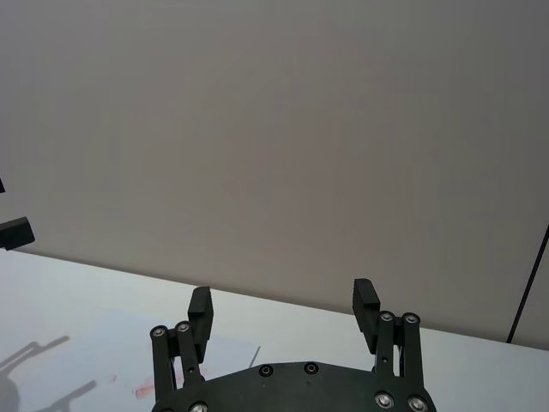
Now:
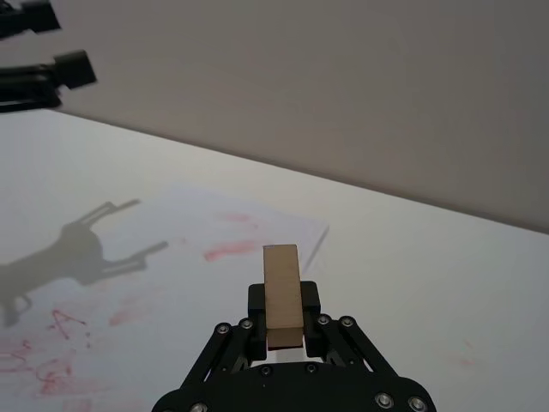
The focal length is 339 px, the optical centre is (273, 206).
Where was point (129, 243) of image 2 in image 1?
[53, 387]
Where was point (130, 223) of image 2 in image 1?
[56, 364]
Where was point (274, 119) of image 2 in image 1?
[205, 247]
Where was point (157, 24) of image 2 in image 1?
[98, 170]
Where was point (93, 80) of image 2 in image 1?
[32, 240]
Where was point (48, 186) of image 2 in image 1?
out of view
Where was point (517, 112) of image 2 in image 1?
[397, 235]
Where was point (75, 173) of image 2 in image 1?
out of view
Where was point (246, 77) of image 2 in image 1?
[178, 213]
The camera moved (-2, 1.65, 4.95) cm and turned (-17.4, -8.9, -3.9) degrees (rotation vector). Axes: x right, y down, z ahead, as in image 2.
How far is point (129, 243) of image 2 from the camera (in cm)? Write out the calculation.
In image 1: (53, 387)
Lens distortion: small
Without the rotation = (53, 387) rotated by (17.4, 8.9, 3.9) degrees = (131, 251)
Parallax in y = 251 - 243 = 8 px, too small to triangulate
Depth ≈ 35.8 cm
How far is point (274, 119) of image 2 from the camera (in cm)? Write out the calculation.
In image 1: (205, 247)
Lens distortion: small
Without the rotation = (205, 247) rotated by (17.4, 8.9, 3.9) degrees = (259, 140)
Parallax in y = 140 - 119 = 21 px
Pixels from centre = 140 - 206 = -66 px
Depth = (focal length · move down - pixels from centre · move ahead) / parallax = (339 · 1.65 - (-66) · 4.95) / 21 = (559.35 - (-326.7)) / 21 = 886.05 / 21 = 42.2 cm
